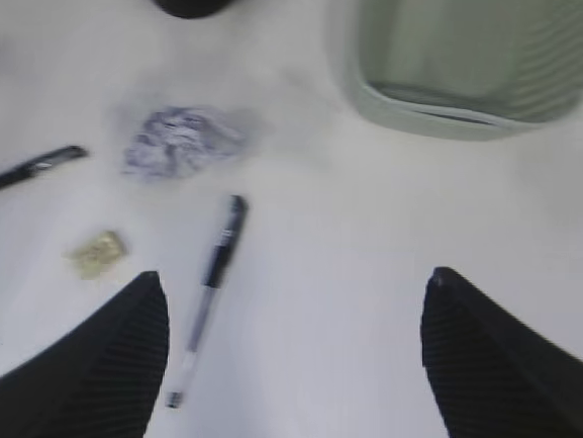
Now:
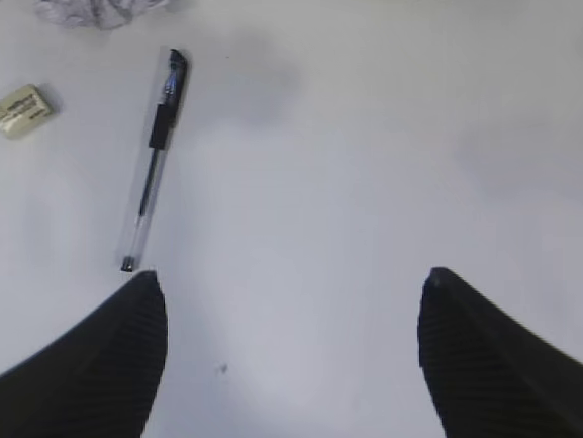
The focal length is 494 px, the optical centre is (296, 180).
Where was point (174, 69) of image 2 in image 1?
[233, 213]
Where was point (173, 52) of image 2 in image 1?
[234, 198]
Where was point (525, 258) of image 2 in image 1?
out of view
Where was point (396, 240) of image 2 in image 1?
hidden
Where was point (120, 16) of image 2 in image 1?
[193, 169]
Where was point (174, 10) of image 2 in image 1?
[239, 162]
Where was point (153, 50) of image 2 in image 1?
[218, 197]
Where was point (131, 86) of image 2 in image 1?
[196, 231]
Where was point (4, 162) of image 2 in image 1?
[77, 300]
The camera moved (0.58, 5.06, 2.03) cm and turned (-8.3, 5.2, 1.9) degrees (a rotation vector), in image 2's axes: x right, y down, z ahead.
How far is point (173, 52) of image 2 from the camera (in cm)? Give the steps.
Match in image 1: (234, 198)
Lens distortion: small
Corrected for the turn = (234, 198) rotated by (8.3, -5.2, -1.9) degrees = (187, 129)
Disparity in y = 129 - 52 = 77 px
Pixels from centre = 129 - 180 = -51 px
Depth = (focal length × move down - pixels from centre × move ahead) / disparity = (494 × 5.06 - (-51) × 2.03) / 77 = (2499.64 - (-103.53)) / 77 = 2603.17 / 77 = 33.8 cm
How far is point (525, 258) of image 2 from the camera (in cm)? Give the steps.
Match in image 1: out of view, so can't triangulate
Estimated depth ≈ 36.0 cm
